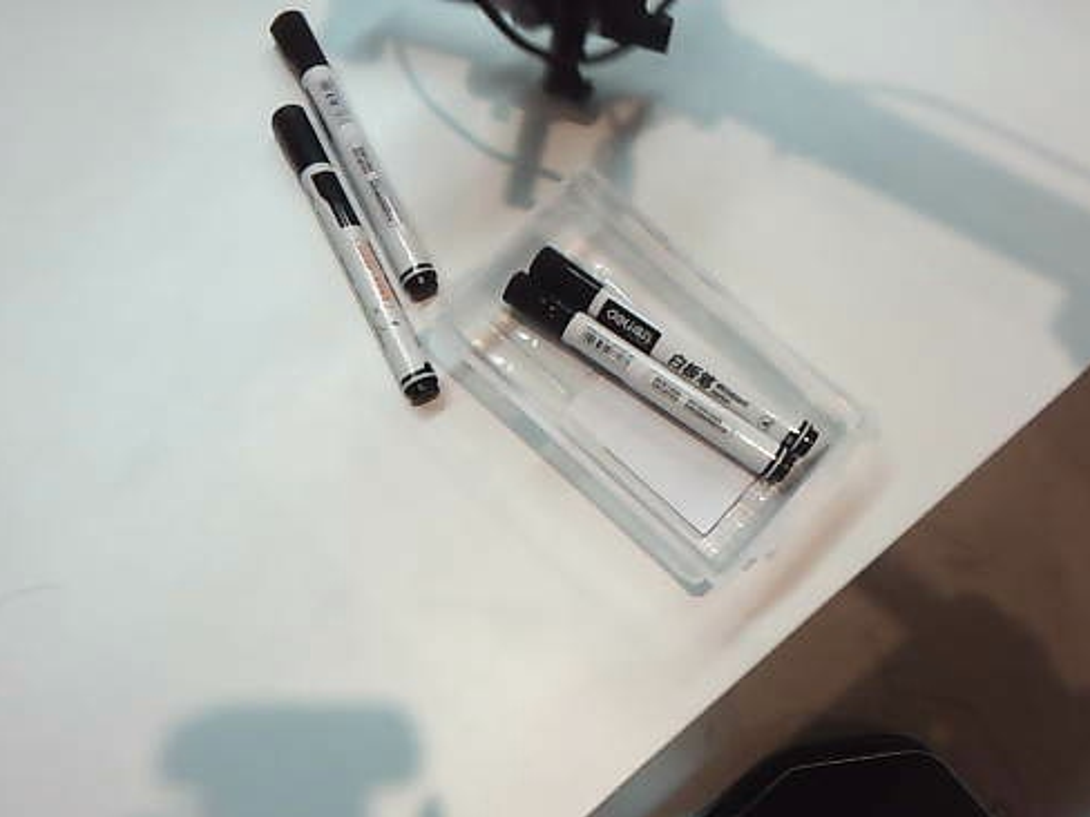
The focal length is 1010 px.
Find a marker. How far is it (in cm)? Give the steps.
Location: (295, 132)
Endpoints: (284, 108), (427, 401)
Size in the image = √((427 − 284)² + (401 − 108)²) = 326 px
True size ≈ 14.6 cm
Depth = focal length × true size / size in the image = 1010 × 14.6 / 326 = 45.2 cm
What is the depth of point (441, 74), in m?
0.473
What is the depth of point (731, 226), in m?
0.469
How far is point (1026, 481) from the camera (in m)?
1.267
